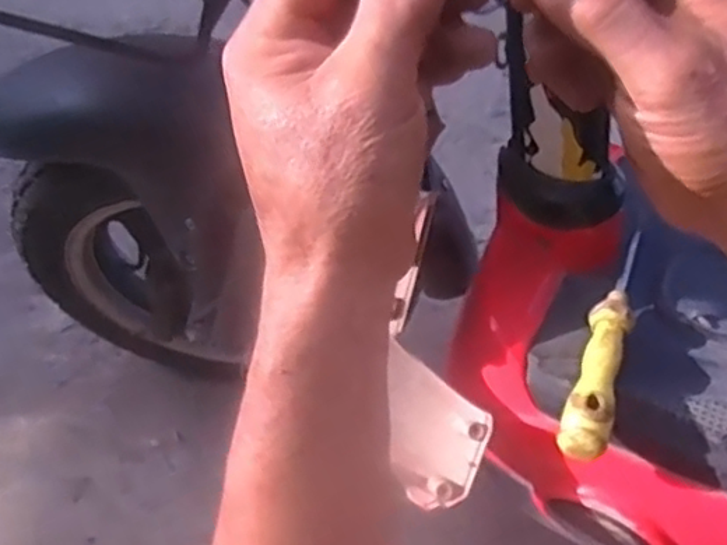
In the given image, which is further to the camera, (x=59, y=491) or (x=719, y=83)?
(x=59, y=491)

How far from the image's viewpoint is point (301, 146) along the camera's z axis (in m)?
0.25

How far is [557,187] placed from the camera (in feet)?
1.75

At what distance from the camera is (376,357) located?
0.982 feet

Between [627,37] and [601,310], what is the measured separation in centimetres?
26.9

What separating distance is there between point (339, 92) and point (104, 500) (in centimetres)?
70.9

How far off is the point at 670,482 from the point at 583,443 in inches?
2.92

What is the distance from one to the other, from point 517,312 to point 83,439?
0.58m

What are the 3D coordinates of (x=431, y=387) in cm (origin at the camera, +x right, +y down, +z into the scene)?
(4.4, 7.4, 51.3)

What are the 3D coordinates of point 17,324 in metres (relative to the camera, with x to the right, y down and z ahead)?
(-0.425, 0.064, 0.968)

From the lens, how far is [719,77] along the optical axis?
0.847 ft

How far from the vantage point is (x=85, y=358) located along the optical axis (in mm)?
957

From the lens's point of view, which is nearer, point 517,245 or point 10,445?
point 517,245

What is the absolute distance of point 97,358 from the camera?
0.96 m

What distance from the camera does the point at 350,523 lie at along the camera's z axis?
30.4 centimetres

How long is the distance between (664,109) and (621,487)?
0.976 feet

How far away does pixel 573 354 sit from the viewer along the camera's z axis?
1.644ft

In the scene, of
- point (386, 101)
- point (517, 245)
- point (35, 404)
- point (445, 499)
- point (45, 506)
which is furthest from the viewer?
point (35, 404)

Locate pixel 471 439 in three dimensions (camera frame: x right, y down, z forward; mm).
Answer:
(66, 103, 491)

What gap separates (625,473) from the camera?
1.597ft

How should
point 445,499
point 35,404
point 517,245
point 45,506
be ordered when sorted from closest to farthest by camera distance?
1. point 445,499
2. point 517,245
3. point 45,506
4. point 35,404

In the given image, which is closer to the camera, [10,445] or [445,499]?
[445,499]

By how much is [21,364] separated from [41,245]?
0.861 feet
